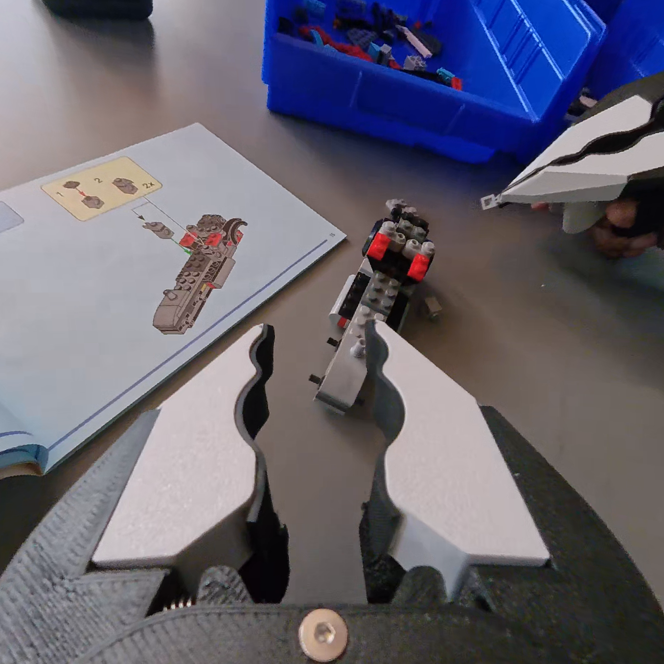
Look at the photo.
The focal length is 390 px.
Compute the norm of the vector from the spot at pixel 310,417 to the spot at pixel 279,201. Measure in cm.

Straight line: 14.2cm.

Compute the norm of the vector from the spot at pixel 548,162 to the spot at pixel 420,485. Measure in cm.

Straight line: 25.4cm.

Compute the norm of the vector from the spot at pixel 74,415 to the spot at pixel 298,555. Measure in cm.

Straight line: 10.0cm.

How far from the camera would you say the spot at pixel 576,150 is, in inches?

Estimated at 10.1in.

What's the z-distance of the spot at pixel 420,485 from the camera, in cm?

It's 7.3cm away.

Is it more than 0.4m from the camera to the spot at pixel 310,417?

no

